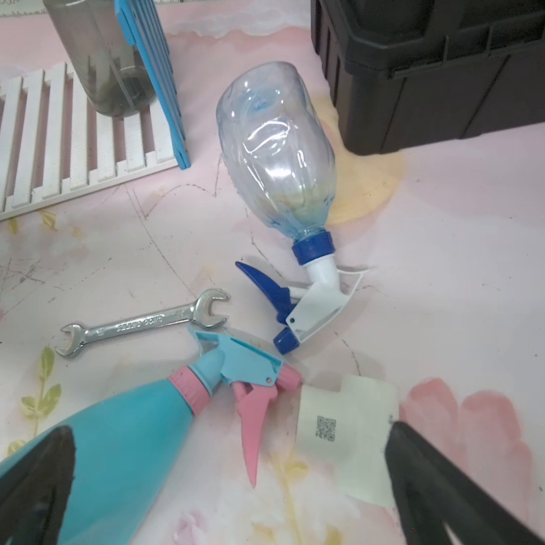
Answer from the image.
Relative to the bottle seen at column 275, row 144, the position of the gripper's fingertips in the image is lower.
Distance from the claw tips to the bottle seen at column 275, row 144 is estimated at 192 mm.
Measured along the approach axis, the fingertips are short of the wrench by 162 mm.
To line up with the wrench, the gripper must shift left.
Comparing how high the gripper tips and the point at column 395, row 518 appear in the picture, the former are higher.
